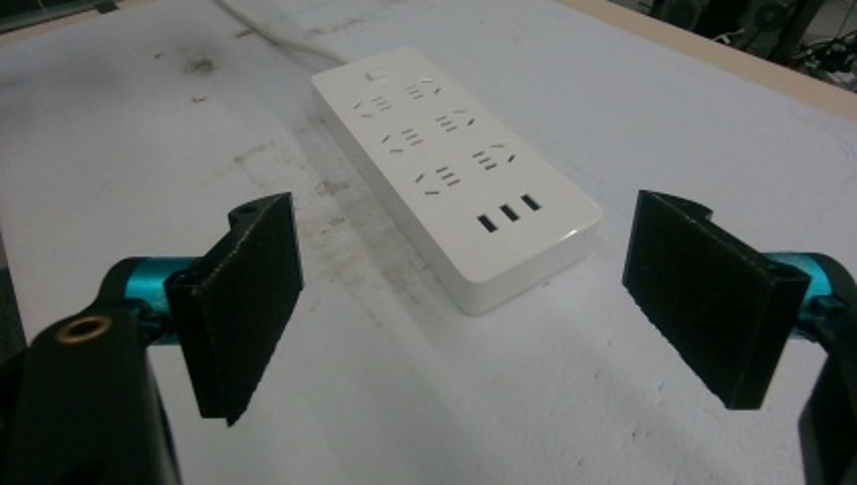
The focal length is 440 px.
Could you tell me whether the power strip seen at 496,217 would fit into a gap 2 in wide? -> No
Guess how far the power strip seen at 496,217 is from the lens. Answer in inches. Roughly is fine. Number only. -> 9
